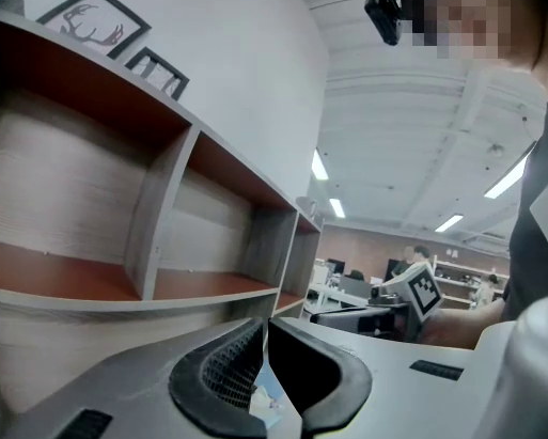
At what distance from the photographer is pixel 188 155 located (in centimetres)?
16.2

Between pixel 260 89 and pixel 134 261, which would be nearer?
pixel 134 261

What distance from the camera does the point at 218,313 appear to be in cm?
38.4

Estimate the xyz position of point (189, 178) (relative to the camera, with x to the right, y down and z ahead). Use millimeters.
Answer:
(-167, -85, 297)

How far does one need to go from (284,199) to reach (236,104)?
0.284 meters

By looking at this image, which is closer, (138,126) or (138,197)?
(138,126)

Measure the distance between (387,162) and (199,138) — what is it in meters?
2.986

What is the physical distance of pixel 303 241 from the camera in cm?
65.0

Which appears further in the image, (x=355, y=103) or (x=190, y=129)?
(x=355, y=103)

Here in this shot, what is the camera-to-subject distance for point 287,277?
0.637 m

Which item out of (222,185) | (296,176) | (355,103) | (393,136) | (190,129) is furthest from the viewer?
(393,136)

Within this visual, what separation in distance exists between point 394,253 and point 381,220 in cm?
96.8

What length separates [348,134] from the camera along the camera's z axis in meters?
2.052

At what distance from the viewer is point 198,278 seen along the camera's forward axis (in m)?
0.278

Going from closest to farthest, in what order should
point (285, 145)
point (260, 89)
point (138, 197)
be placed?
point (138, 197) → point (260, 89) → point (285, 145)

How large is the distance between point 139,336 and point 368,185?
12.472 feet

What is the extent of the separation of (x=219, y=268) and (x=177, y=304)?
22.1cm

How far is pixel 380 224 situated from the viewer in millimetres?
4147

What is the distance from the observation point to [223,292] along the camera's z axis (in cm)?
24.4

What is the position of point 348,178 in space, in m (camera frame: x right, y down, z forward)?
(1.511, -0.840, 3.148)

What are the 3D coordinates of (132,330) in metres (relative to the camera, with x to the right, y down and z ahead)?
(-0.265, 0.204, 0.196)

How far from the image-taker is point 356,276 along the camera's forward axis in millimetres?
2889

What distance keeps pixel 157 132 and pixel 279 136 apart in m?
0.452
